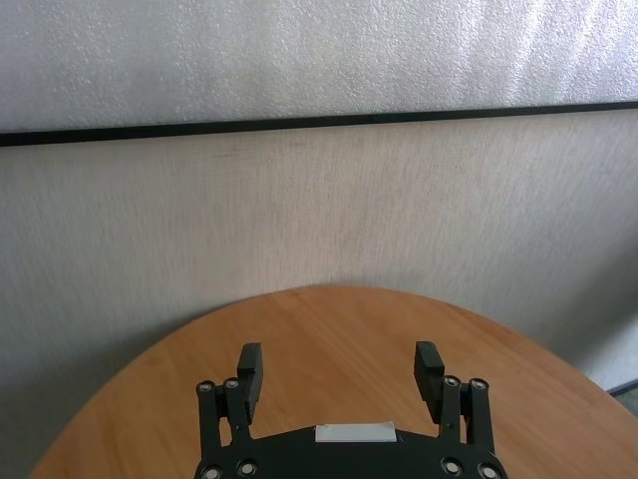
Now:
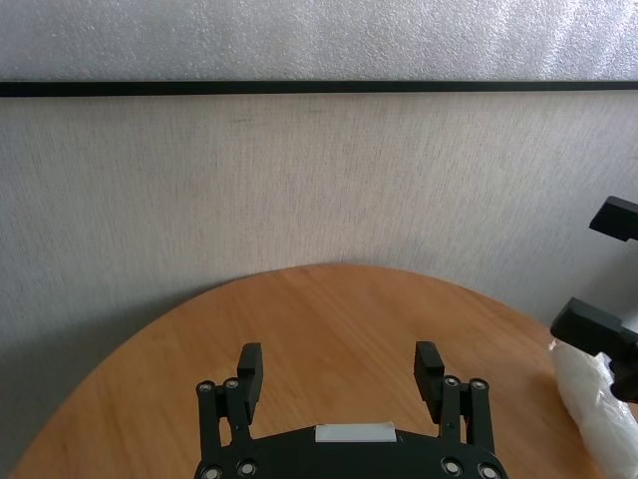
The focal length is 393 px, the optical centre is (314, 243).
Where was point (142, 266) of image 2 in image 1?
[138, 295]
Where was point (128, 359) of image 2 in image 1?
[126, 385]
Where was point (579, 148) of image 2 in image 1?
[552, 165]
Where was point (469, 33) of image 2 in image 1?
[433, 68]
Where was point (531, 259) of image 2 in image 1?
[517, 273]
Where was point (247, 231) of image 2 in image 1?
[238, 257]
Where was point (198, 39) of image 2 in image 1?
[185, 86]
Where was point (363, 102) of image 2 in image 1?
[341, 133]
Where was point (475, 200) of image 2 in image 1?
[455, 218]
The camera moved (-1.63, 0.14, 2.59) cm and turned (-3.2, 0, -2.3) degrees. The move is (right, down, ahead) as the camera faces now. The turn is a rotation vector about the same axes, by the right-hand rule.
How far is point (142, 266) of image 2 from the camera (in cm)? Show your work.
Same point in image 1: (138, 295)
Lens distortion: small
Corrected for the turn = (138, 295) rotated by (3.2, 0, 2.3) degrees = (137, 266)
Disparity in x = 137 - 142 = -5 px, too small to triangulate
Estimated depth ≈ 45.7 cm
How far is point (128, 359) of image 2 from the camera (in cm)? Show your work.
Same point in image 1: (126, 385)
Lens distortion: small
Corrected for the turn = (126, 385) rotated by (3.2, 0, 2.3) degrees = (124, 353)
Disparity in y = 353 - 359 = -6 px, too small to triangulate
Estimated depth ≈ 39.5 cm
